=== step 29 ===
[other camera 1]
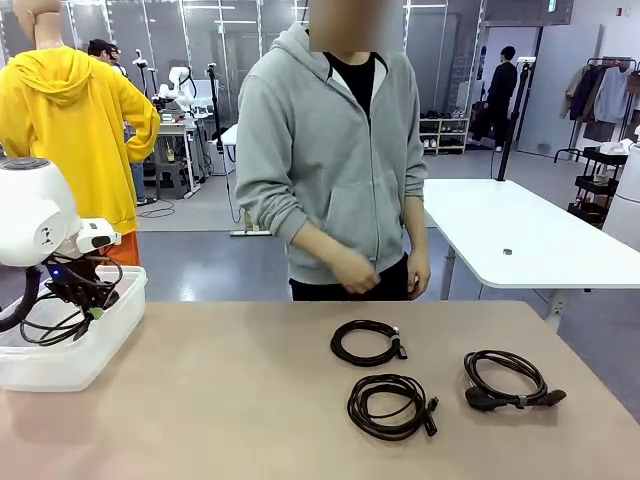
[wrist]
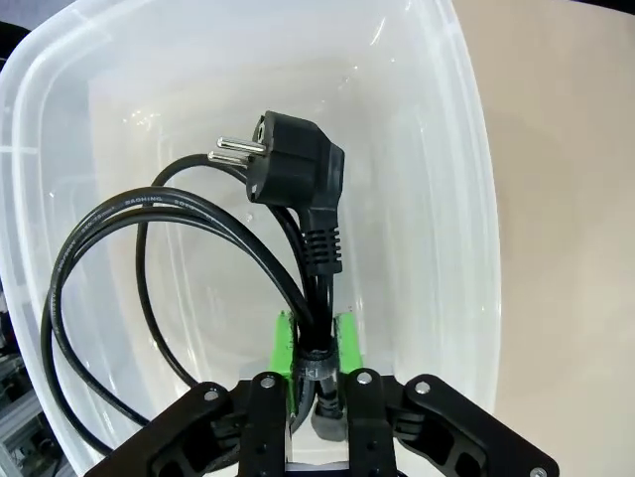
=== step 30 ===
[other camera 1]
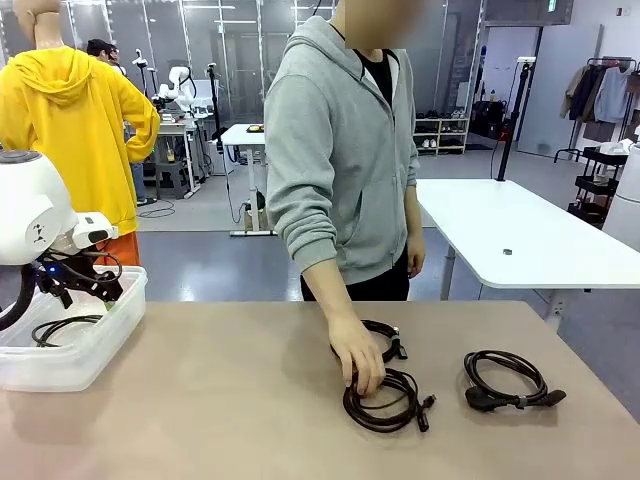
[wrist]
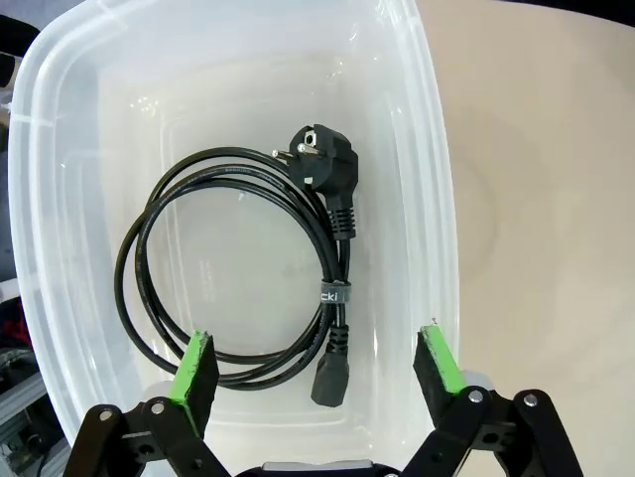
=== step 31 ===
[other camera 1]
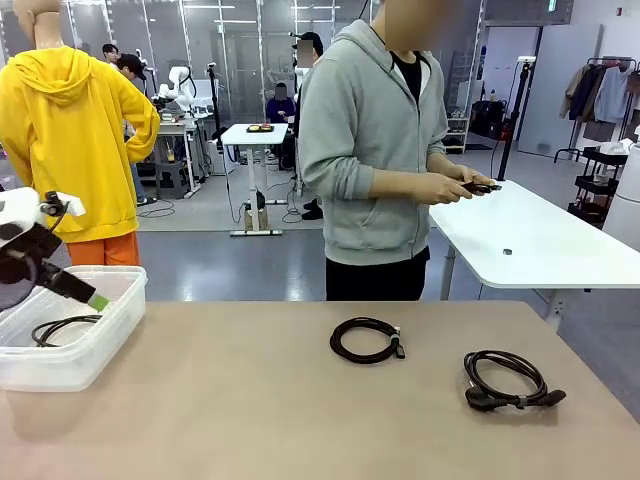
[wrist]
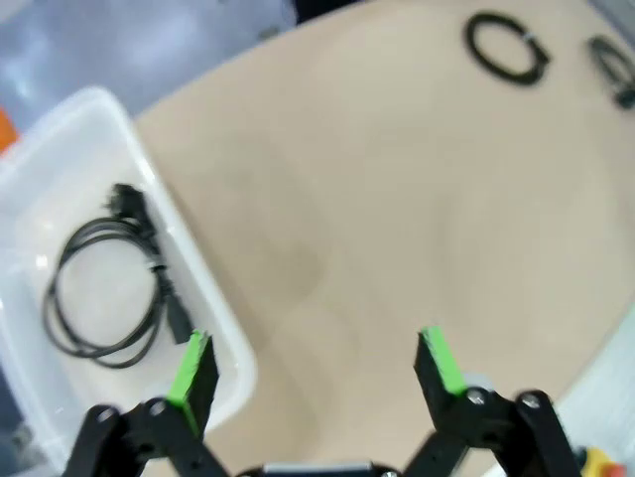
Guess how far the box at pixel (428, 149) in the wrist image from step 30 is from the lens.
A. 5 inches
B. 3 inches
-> A
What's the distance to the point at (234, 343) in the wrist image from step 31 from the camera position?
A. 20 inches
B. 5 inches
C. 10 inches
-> C
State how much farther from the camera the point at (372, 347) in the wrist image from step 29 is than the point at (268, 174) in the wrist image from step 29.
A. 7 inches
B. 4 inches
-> B
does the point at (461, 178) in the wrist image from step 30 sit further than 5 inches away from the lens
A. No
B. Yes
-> B
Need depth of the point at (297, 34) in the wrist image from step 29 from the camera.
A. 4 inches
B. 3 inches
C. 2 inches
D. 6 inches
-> D
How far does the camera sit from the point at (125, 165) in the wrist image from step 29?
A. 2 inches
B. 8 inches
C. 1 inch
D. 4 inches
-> B
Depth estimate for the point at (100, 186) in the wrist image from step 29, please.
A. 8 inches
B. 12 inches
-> A
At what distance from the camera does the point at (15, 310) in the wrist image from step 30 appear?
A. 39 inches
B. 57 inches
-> A
